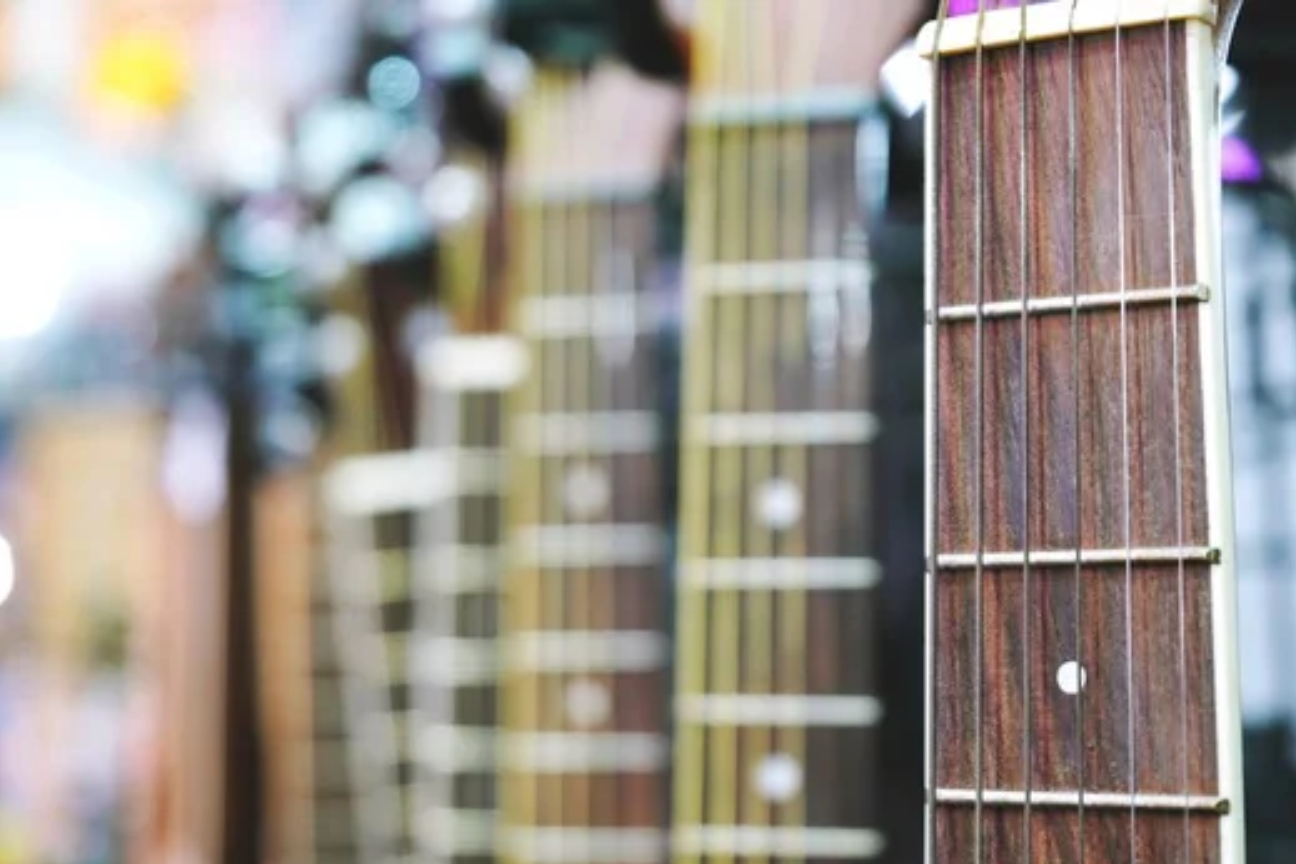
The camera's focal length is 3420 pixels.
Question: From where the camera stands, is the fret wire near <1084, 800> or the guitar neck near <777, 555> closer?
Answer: the fret wire

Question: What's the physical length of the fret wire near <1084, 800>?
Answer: 1.9 inches

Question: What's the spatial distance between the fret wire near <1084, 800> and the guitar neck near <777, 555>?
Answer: 6.3 inches

